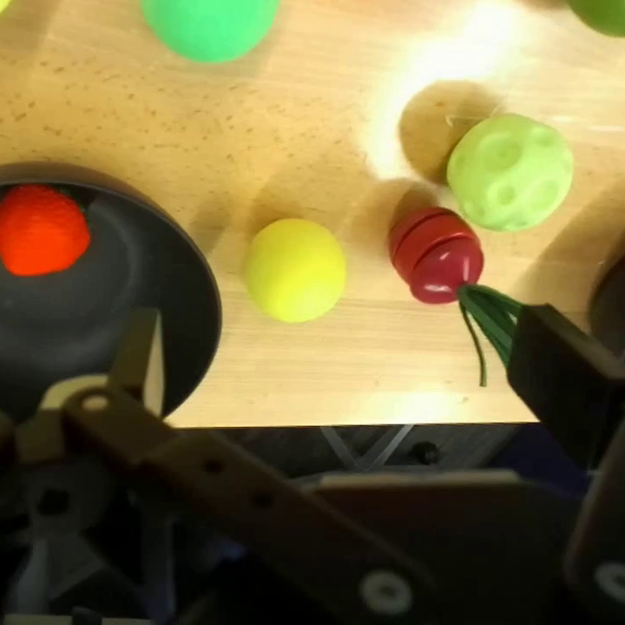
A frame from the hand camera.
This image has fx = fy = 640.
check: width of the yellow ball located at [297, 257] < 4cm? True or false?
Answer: false
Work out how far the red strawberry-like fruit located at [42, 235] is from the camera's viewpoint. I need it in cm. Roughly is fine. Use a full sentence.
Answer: The red strawberry-like fruit located at [42, 235] is at a depth of 30cm.
